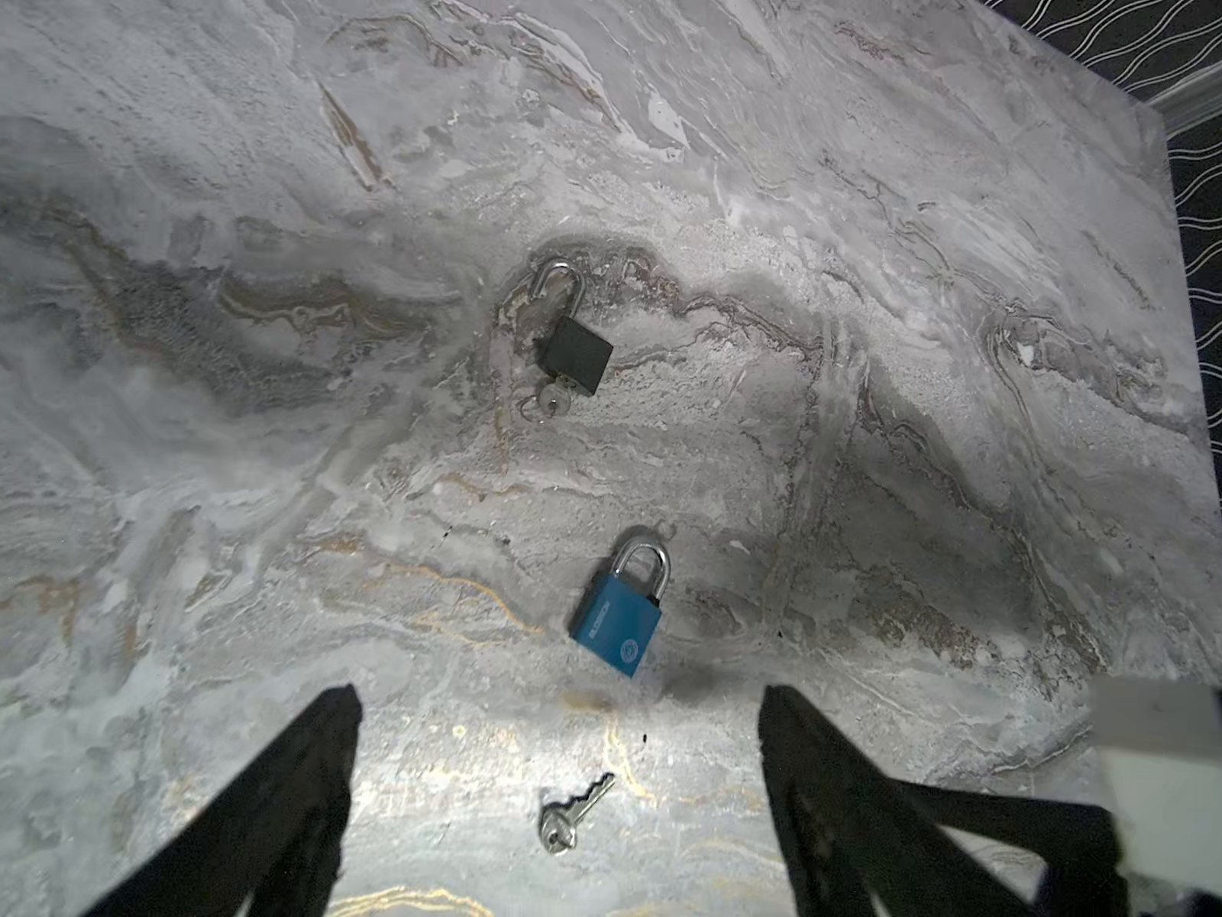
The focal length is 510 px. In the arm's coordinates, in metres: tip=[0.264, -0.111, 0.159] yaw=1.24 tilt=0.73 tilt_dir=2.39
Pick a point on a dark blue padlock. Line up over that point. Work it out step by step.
Dark blue padlock: pixel (618, 619)
Going straight down, the gripper lands at: (442, 613)
Offset right in the image: about 0.082 m
Offset up in the image: about -0.006 m
Image right, in the arm's axes = (cos(yaw), sin(yaw)) = (cos(1.24), sin(1.24)) = (0.325, 0.946)
Image up, in the arm's axes = (-sin(yaw), cos(yaw)) = (-0.946, 0.325)
Move = offset right * image right + offset up * image up = 0.082 * (0.325, 0.946) + (-0.006) * (-0.946, 0.325) = (0.032, 0.076) m
Target = tip + move = (0.264, -0.111) + (0.032, 0.076) = (0.296, -0.035) m
Length of the move = sqrt(0.032^2 + 0.076^2) = 0.082 m
Lined up to begin with (within 0.02 m)? 0.082 >= 0.02, so no
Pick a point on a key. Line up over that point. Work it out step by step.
Key: pixel (562, 816)
Going straight down, the gripper lands at: (442, 613)
Offset right in the image: about 0.059 m
Offset up in the image: about -0.089 m
Image right, in the arm's axes = (cos(yaw), sin(yaw)) = (cos(1.24), sin(1.24)) = (0.325, 0.946)
Image up, in the arm's axes = (-sin(yaw), cos(yaw)) = (-0.946, 0.325)
Move = offset right * image right + offset up * image up = 0.059 * (0.325, 0.946) + (-0.089) * (-0.946, 0.325) = (0.103, 0.027) m
Target = tip + move = (0.264, -0.111) + (0.103, 0.027) = (0.367, -0.084) m
Length of the move = sqrt(0.103^2 + 0.027^2) = 0.106 m
Lined up to begin with (within 0.02 m)? 0.106 >= 0.02, so no
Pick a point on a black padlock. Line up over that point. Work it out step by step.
Black padlock: pixel (577, 351)
Going straight down, the gripper lands at: (442, 613)
Offset right in the image: about 0.062 m
Offset up in the image: about 0.119 m
Image right, in the arm's axes = (cos(yaw), sin(yaw)) = (cos(1.24), sin(1.24)) = (0.325, 0.946)
Image up, in the arm's axes = (-sin(yaw), cos(yaw)) = (-0.946, 0.325)
Move = offset right * image right + offset up * image up = 0.062 * (0.325, 0.946) + 0.119 * (-0.946, 0.325) = (-0.092, 0.097) m
Target = tip + move = (0.264, -0.111) + (-0.092, 0.097) = (0.172, -0.014) m
Length of the move = sqrt((-0.092)^2 + 0.097^2) = 0.134 m
Lined up to begin with (within 0.02 m)? 0.134 >= 0.02, so no
